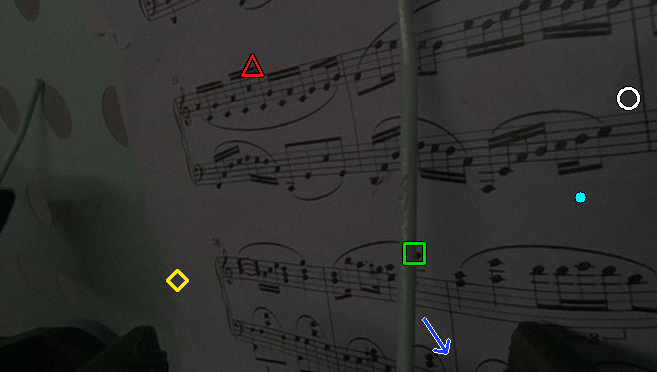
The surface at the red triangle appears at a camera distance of 13.2 cm.
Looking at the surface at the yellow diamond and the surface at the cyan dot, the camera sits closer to the surface at the cyan dot.
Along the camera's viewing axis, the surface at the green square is 11.1 cm out.
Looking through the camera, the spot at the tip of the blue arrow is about 11.6 cm away.
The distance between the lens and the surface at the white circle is 8.3 cm.
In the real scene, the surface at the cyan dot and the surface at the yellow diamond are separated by 13.2 cm, point to point.
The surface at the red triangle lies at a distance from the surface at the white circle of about 8.1 cm.
